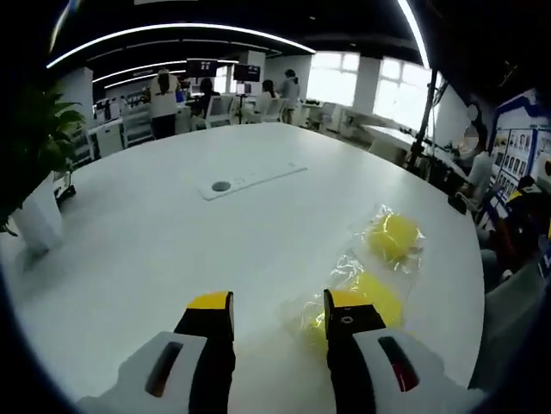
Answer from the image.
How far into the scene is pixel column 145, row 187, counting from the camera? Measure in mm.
343 mm.
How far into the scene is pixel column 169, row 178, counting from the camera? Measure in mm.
386 mm.
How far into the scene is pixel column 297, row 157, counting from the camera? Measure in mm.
557 mm.
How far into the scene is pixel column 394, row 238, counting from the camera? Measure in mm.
233 mm.
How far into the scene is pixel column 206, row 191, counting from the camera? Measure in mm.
354 mm.
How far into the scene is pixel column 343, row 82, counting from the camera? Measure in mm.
4066 mm.
